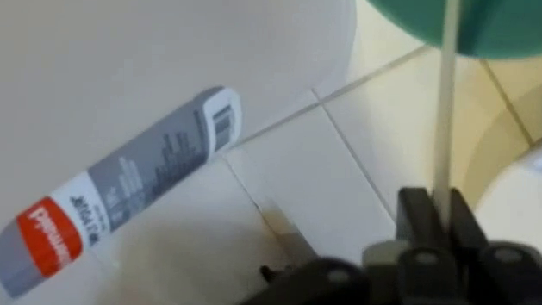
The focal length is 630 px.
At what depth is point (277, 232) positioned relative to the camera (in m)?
0.472

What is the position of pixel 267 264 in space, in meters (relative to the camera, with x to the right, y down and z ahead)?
(-0.002, 0.083, 0.470)

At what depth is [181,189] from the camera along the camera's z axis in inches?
17.75

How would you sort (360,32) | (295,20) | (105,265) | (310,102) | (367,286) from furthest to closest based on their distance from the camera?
(105,265)
(310,102)
(360,32)
(295,20)
(367,286)

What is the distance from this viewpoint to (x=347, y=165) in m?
0.352

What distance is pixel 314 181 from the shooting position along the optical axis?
0.390 meters

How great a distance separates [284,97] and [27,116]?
4.37 inches

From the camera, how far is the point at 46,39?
0.705 ft

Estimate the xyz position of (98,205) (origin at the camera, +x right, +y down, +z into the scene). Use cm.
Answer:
(-5.8, 1.8, 22.1)

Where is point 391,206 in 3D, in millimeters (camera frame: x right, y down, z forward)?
(66, 29, 340)

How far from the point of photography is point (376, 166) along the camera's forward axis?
0.331 metres

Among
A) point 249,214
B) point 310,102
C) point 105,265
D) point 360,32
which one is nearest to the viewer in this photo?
point 360,32

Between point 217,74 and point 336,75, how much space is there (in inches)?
3.38

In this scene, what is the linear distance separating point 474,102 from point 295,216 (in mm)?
204

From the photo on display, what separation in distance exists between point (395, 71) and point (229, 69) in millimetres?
82

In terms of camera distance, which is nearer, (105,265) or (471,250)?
(471,250)

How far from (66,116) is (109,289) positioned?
234mm

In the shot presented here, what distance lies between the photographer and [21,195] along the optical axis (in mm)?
201

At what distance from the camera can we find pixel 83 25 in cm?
22.1

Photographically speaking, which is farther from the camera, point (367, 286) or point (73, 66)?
point (73, 66)

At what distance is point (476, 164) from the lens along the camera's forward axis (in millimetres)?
273

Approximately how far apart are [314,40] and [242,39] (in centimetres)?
4.0

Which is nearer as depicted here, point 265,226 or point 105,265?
point 105,265
